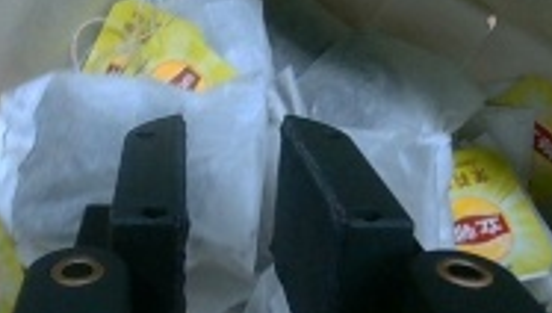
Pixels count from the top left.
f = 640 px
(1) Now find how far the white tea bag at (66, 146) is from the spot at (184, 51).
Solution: approx 0.050 m
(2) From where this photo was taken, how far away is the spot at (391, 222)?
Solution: 0.078 m or so.
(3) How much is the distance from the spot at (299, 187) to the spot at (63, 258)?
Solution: roughly 0.036 m
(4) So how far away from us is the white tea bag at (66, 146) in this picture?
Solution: Roughly 0.103 m from the viewpoint.
